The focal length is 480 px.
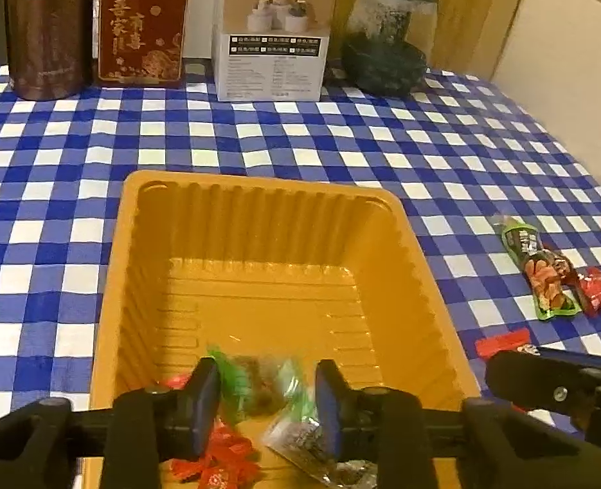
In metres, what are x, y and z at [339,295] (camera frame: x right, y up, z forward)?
(0.031, -0.040, 0.378)

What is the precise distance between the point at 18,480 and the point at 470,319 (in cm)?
37.2

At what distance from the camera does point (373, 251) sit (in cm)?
37.7

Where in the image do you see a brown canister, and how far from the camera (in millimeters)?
(48, 17), 446 millimeters

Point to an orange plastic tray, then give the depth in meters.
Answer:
(270, 226), 0.371 meters

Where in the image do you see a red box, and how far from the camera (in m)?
(143, 23), 0.502 m

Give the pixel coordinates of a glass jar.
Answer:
(389, 33)

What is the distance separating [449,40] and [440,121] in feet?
0.72

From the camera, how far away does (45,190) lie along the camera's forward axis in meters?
0.39

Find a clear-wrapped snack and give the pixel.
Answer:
(315, 444)

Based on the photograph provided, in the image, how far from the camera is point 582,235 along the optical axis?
0.51m

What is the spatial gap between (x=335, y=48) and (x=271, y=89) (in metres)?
0.18

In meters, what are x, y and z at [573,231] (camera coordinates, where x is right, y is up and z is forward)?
(0.327, 0.017, 0.509)

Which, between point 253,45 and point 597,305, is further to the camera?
point 253,45

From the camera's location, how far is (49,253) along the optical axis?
344mm

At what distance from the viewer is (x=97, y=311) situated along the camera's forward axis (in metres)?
0.32

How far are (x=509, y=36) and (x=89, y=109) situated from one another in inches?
28.02

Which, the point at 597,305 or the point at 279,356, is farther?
the point at 597,305

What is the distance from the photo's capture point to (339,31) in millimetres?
678

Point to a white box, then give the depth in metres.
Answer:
(276, 20), 0.510 metres

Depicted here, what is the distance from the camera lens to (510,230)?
0.46m

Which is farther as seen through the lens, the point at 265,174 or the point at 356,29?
the point at 356,29

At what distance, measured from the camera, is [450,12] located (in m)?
0.70
